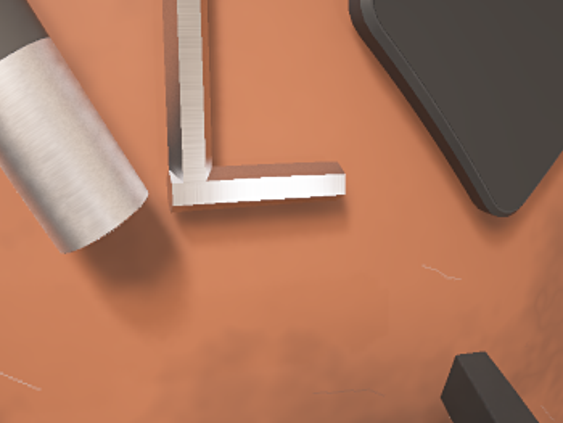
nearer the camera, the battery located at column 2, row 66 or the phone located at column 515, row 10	the battery
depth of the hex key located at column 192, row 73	3.2 in
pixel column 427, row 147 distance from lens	4.4 in
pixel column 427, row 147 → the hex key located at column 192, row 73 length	2.3 in
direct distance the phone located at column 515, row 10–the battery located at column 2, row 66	4.2 in
